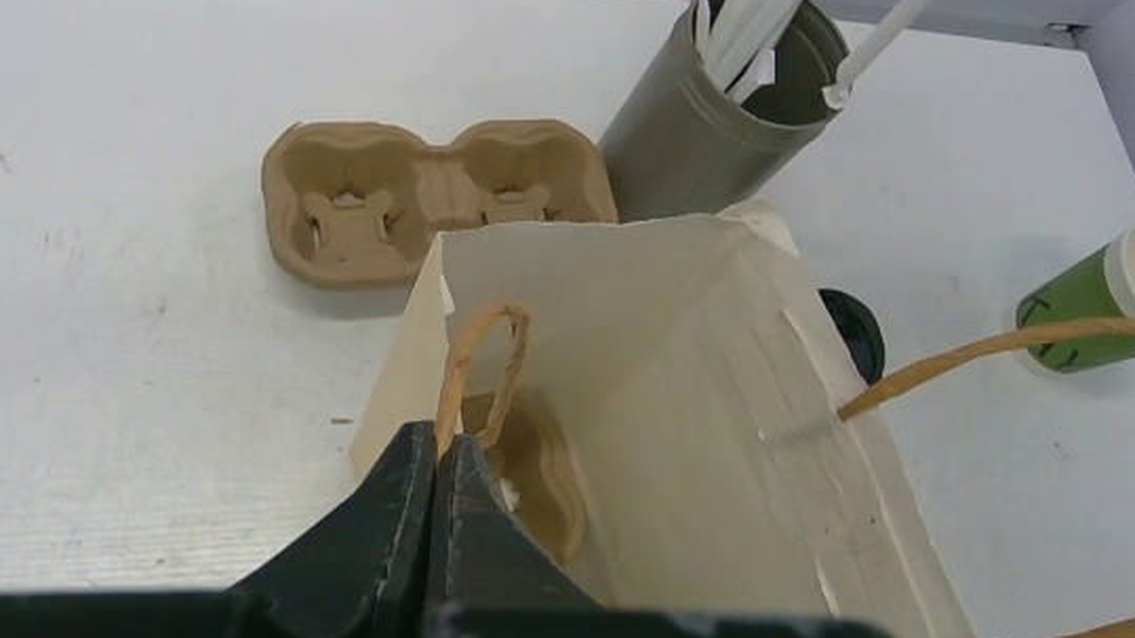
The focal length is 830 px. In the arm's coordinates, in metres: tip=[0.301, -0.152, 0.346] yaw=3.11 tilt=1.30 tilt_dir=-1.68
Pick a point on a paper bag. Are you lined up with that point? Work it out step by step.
Paper bag: at (693, 373)
Going straight down, the gripper lands at: (309, 614)
Offset right in the picture ≈ 0.131 m
Offset up in the picture ≈ 0.078 m
Picture right, in the arm's axes = (cos(yaw), sin(yaw)) = (cos(3.11), sin(3.11)) = (-1.000, 0.032)
Picture up, in the arm's axes = (-sin(yaw), cos(yaw)) = (-0.032, -1.000)
Move = offset right × picture right + offset up × picture up = 0.131 × (-1.000, 0.032) + 0.078 × (-0.032, -1.000) = (-0.133, -0.074) m
Goal = tip + move = (0.301, -0.152) + (-0.133, -0.074) = (0.168, -0.226) m
Distance to move = √((-0.133)² + (-0.074)²) = 0.152 m
Lined up (within 0.02 m)? 0.152 ≥ 0.02, so no
